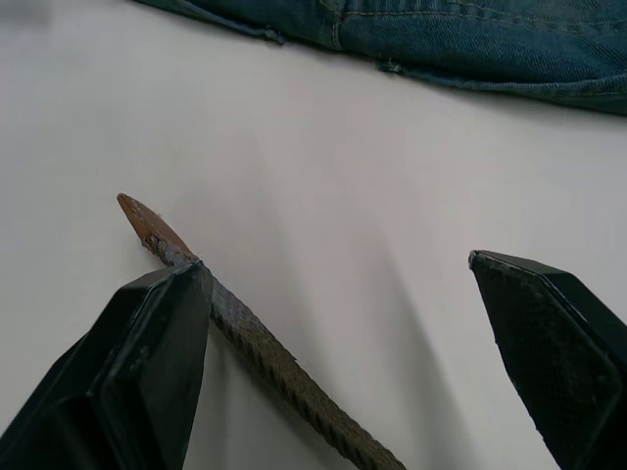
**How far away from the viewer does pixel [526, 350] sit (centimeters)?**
7.6cm

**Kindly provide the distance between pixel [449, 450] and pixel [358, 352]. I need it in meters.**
0.041m

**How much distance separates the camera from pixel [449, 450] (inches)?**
4.6in

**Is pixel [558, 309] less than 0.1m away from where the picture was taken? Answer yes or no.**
yes

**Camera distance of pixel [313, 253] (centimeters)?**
16.1cm

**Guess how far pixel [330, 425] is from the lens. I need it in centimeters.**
9.6cm

